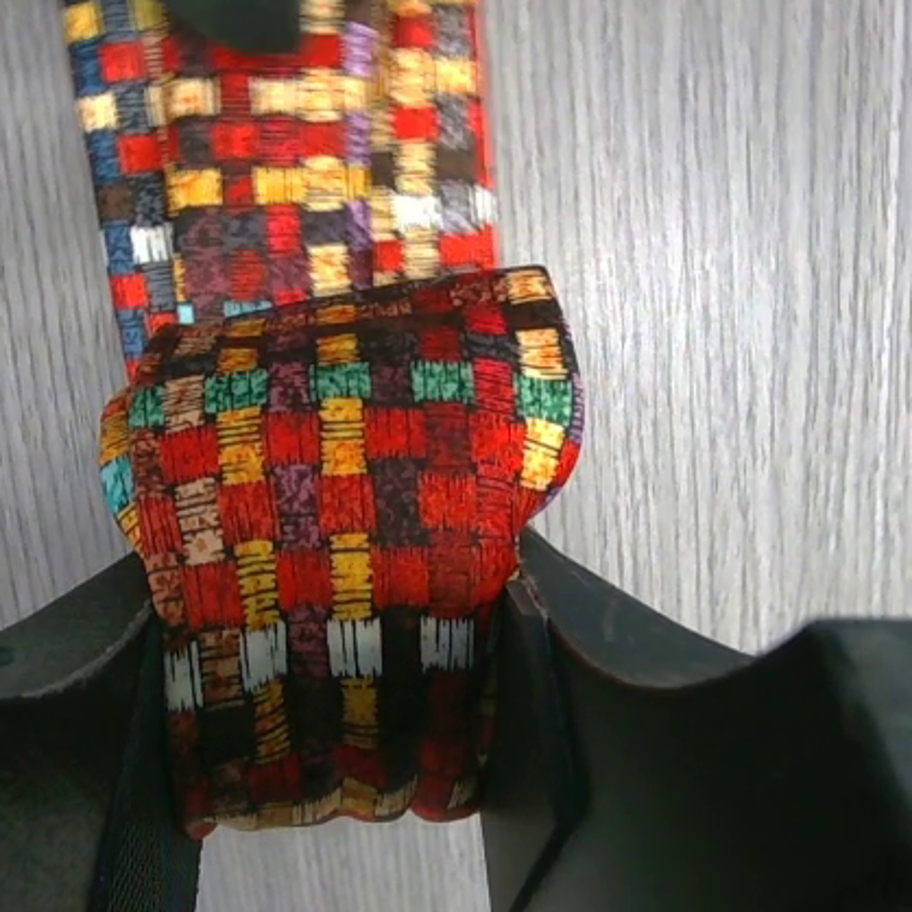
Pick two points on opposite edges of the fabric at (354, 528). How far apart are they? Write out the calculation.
True size ≈ 6.5 cm
Opposite edges: (320, 300), (399, 815)
Apparent size = √((399 - 320)² + (815 - 300)²) = 521 px
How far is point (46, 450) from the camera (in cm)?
15.6
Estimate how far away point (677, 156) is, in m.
0.147
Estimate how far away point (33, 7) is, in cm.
14.4
